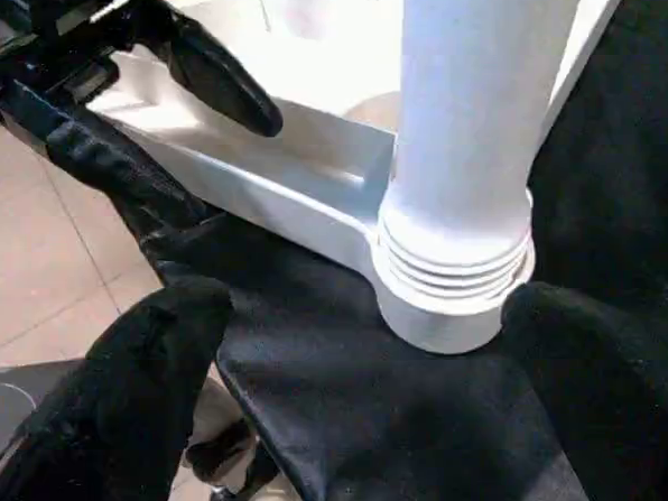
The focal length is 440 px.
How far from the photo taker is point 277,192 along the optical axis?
187 millimetres

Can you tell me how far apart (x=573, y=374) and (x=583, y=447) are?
0.042ft

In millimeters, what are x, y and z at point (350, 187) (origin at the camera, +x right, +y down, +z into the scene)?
(8, -32, 229)

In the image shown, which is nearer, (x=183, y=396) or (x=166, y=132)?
(x=183, y=396)

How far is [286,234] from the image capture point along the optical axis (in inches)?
8.28

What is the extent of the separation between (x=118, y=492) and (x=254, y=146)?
0.214 m

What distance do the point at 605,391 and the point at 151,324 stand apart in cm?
7.6

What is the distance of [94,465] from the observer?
2.40 inches

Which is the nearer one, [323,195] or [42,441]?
[42,441]

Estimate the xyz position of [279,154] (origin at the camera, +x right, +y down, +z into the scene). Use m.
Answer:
(-0.031, -0.054, 0.250)

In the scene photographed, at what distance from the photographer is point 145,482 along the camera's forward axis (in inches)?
2.81

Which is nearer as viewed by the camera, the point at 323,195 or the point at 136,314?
the point at 136,314

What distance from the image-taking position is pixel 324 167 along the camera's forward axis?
0.240 meters

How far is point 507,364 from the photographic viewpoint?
0.558 feet

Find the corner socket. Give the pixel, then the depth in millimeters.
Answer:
(455, 286), 144 millimeters

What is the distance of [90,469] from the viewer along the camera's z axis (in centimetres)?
6.0

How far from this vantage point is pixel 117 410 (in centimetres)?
6.5

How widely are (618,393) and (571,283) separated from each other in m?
0.139
